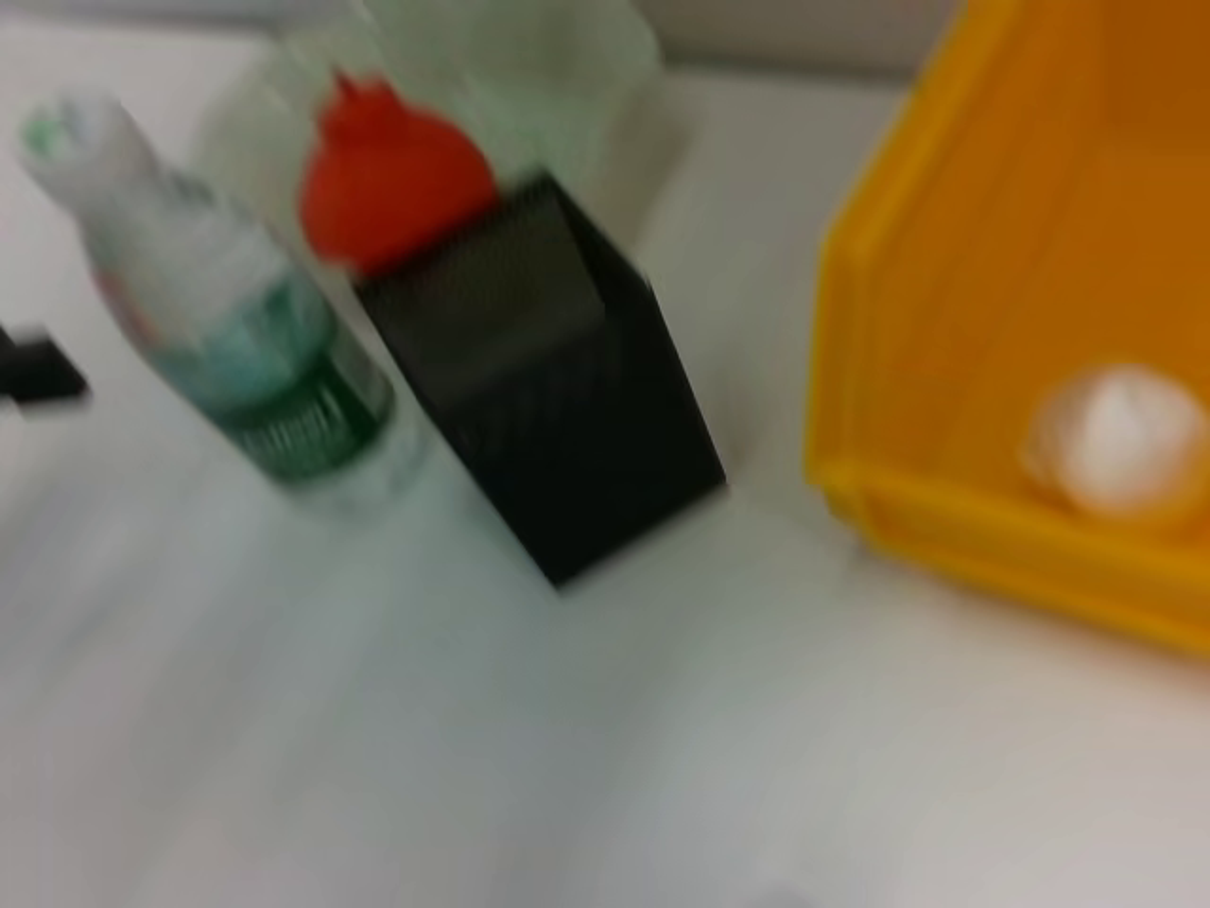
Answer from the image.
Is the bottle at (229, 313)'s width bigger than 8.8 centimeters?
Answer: no
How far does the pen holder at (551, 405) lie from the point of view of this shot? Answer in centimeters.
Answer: ~32.6 centimeters
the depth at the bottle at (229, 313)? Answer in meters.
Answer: ~0.356 meters
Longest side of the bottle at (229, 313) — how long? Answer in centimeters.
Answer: ~14.8 centimeters
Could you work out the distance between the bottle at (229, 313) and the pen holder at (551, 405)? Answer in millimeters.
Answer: ~110 millimeters
